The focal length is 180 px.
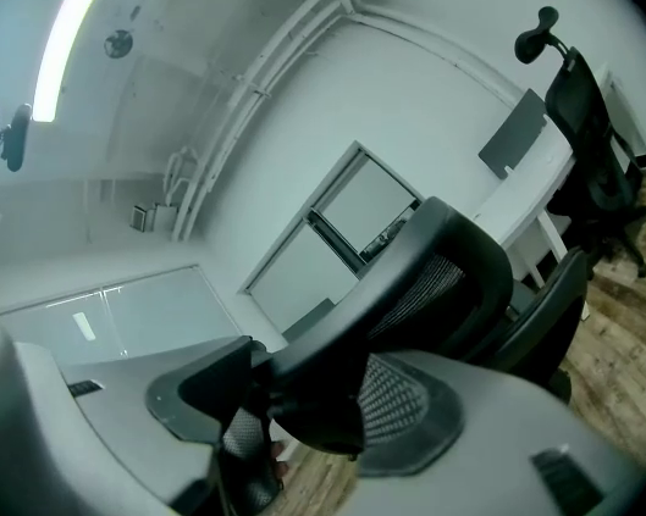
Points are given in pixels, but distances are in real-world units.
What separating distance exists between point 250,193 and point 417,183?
5.124ft

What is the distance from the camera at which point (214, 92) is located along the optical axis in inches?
54.12

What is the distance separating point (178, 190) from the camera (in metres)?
1.828

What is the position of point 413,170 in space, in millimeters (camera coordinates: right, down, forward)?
(648, -610, 1179)

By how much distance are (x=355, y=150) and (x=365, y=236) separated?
0.737 metres

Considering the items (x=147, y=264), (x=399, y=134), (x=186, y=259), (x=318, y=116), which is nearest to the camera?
(x=399, y=134)

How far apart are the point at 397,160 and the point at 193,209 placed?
217.4cm

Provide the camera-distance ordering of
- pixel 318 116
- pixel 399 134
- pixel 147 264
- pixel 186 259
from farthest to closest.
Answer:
pixel 186 259
pixel 147 264
pixel 318 116
pixel 399 134

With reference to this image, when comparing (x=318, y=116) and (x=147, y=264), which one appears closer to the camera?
(x=318, y=116)

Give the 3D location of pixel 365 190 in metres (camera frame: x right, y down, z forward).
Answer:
(0.373, -0.572, 1.525)

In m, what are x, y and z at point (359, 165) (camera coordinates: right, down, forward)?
(0.330, -0.800, 1.496)

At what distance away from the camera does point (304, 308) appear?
1.950 m

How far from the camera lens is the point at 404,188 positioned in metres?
1.403

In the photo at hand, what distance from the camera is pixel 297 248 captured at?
185.7cm

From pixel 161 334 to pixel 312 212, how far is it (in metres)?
1.875

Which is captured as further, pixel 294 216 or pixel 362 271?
pixel 294 216

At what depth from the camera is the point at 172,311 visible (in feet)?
4.915

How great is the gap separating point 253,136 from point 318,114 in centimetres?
77.0

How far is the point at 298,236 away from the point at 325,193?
1.630ft

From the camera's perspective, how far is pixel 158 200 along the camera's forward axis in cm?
185.1

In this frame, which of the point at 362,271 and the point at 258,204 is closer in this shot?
the point at 362,271

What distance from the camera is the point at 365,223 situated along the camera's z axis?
62.31 inches

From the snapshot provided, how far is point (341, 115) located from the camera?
4.211 feet
